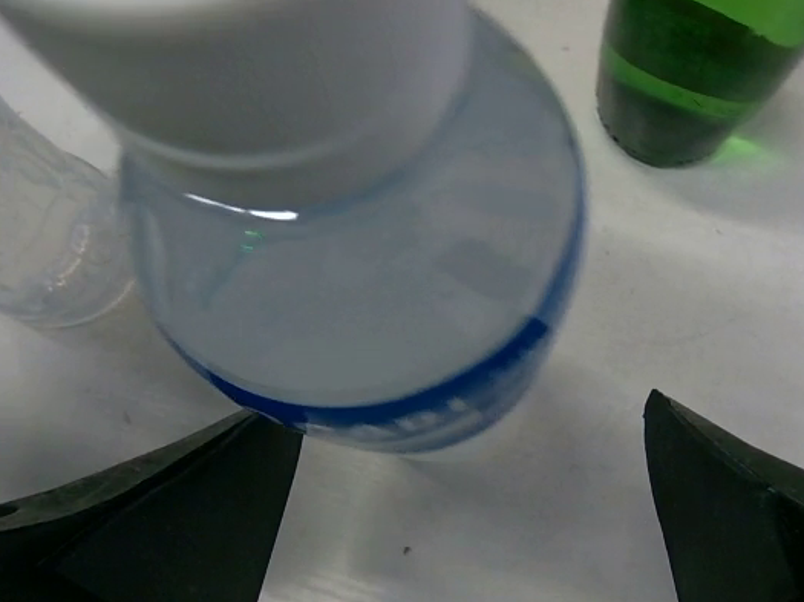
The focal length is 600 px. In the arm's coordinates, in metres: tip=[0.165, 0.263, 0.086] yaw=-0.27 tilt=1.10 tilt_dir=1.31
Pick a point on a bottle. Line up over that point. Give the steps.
Bottle: pixel (699, 43)
Going straight down, the gripper lands at: (484, 431)
Gap right in the image ≈ 0.067 m
Gap up in the image ≈ 0.109 m
Image right, in the arm's axes = (cos(yaw), sin(yaw)) = (cos(-0.27), sin(-0.27)) = (0.964, -0.267)
Image up, in the arm's axes = (-sin(yaw), cos(yaw)) = (0.267, 0.964)
Move = gap right · image right + gap up · image up = 0.067 · (0.964, -0.267) + 0.109 · (0.267, 0.964) = (0.094, 0.087) m
Target = tip + move = (0.165, 0.263) + (0.094, 0.087) = (0.259, 0.350) m
Length of the move = √(0.094² + 0.087²) = 0.128 m
Lined up before the move (within 0.02 m)? 0.128 ≥ 0.02, so no
